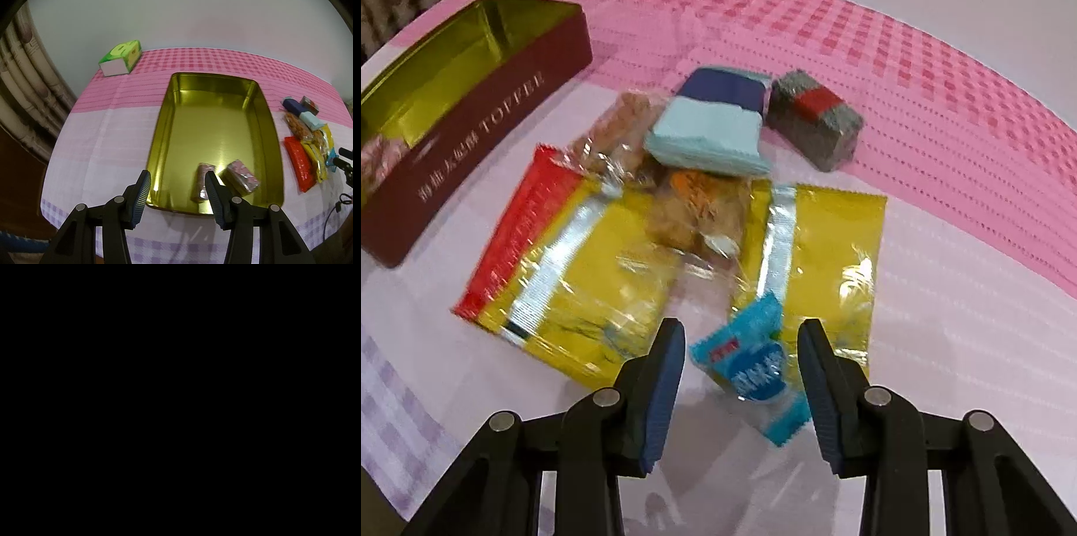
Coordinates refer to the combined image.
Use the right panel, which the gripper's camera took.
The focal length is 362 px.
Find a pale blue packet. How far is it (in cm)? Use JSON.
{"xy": [707, 132], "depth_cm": 16.5}
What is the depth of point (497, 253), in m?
0.15
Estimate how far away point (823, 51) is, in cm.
28.9
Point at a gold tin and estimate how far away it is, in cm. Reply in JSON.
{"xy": [466, 32], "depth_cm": 24.8}
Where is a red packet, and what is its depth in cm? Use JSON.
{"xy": [519, 231], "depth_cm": 15.8}
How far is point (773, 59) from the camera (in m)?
0.27
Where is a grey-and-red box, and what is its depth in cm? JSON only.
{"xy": [815, 118], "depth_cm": 19.4}
